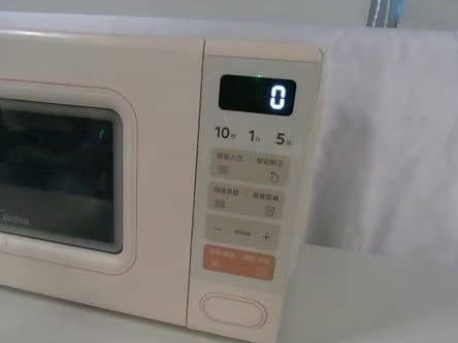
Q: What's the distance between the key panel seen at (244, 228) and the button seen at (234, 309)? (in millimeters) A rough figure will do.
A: 77 millimetres
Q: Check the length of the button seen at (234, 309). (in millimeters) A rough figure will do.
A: 58 millimetres
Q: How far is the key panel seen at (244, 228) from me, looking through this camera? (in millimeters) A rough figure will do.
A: 314 millimetres
